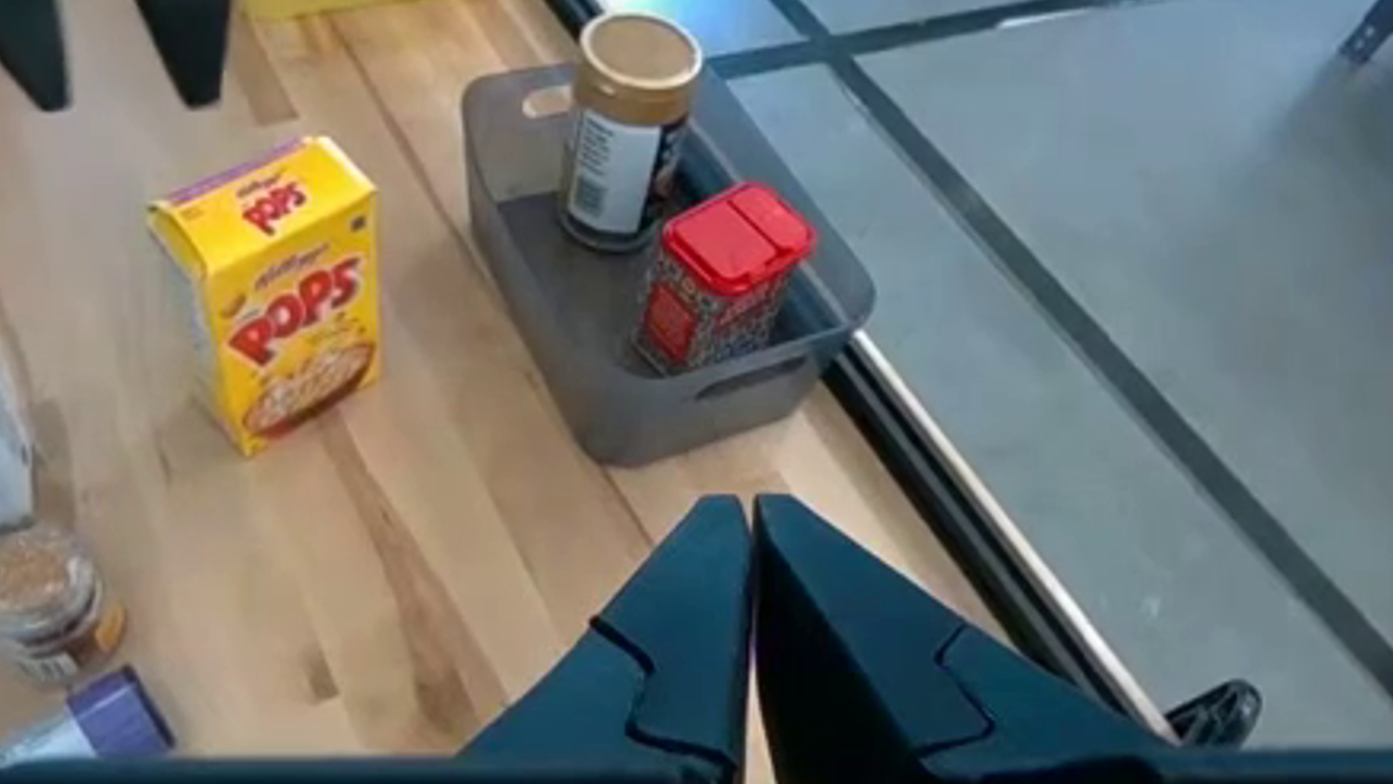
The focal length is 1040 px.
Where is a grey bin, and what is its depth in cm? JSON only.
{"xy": [645, 412], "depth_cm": 44.5}
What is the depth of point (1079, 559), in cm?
157.0
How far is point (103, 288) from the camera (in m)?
0.486
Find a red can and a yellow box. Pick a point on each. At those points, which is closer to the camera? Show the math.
Red can: pixel (734, 246), depth ~ 46.3 cm
Yellow box: pixel (269, 234), depth ~ 36.7 cm
Compare the depths: 36.7 < 46.3
Closer to the camera: yellow box
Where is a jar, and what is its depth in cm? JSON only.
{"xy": [43, 603], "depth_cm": 34.4}
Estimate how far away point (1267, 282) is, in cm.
206.5
